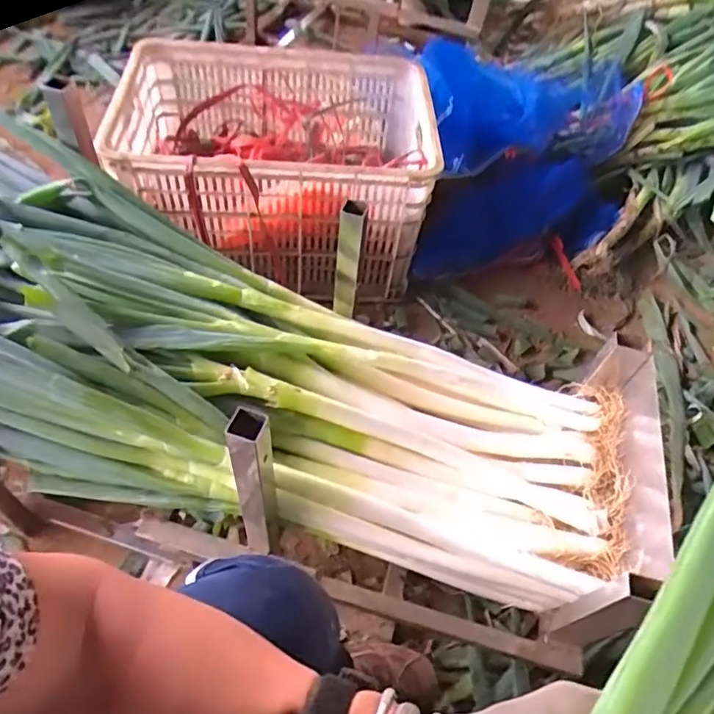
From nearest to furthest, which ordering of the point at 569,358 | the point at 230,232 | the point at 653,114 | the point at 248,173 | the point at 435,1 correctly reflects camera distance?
the point at 248,173, the point at 230,232, the point at 569,358, the point at 653,114, the point at 435,1

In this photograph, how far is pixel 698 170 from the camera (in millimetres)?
1353

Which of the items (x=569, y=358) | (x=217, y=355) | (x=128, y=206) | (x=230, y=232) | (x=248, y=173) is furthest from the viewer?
(x=569, y=358)

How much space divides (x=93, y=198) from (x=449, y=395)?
1.533 ft

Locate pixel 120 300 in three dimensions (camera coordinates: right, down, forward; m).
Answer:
(-0.233, -0.056, 0.555)

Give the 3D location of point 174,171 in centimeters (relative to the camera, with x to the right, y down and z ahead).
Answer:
(-26.6, -27.0, 82.1)

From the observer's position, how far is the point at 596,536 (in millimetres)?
575

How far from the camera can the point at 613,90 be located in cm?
135.6

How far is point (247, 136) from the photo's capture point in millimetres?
1061

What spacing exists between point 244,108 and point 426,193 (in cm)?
41.1

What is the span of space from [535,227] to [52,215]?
2.962ft

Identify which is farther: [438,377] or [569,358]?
[569,358]

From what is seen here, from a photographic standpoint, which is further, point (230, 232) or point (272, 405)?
point (230, 232)

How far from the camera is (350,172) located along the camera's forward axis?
840mm

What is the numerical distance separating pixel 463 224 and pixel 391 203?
0.34 metres

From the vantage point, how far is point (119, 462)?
558mm

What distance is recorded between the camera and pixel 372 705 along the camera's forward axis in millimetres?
277

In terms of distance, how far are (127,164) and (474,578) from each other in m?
0.72

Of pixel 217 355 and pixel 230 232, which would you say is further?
pixel 230 232

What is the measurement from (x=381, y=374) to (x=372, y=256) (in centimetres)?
41.1

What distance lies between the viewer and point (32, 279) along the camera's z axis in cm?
52.2

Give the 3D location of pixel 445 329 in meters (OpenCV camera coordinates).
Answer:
(0.165, -0.051, 1.052)

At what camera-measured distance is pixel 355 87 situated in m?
1.00
